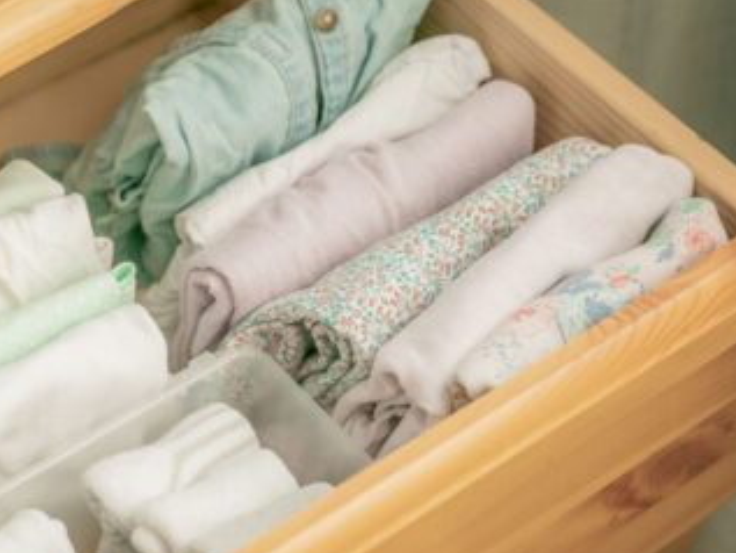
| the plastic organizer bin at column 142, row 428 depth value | 1.53 m. |
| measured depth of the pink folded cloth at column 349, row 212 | 1.61 m. |
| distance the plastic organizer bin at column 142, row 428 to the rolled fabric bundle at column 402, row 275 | 0.16 m. |
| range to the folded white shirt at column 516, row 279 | 1.55 m. |
